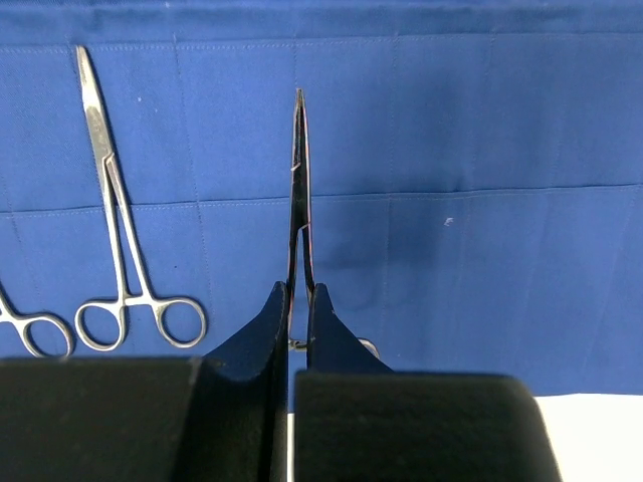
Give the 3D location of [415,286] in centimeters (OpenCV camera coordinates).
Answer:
(5.0, 2.2, 20.4)

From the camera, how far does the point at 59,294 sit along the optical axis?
19.1 centimetres

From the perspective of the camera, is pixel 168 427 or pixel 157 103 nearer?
pixel 168 427

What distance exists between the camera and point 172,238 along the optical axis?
18.5cm

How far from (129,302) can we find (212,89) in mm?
109

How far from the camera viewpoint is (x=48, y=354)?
203 millimetres

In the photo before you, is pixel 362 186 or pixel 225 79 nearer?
pixel 225 79

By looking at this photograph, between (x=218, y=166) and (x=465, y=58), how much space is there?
11.6 centimetres

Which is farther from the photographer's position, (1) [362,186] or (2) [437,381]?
(1) [362,186]

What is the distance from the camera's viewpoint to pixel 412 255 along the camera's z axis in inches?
7.78

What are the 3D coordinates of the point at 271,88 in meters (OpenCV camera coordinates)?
(-0.020, -0.065, 0.165)

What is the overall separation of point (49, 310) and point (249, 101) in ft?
0.47

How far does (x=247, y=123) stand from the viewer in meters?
0.17

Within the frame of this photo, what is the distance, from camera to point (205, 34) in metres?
0.16

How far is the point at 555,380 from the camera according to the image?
9.27 inches

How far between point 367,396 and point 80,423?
2.3 cm

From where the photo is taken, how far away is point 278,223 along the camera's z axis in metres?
0.19
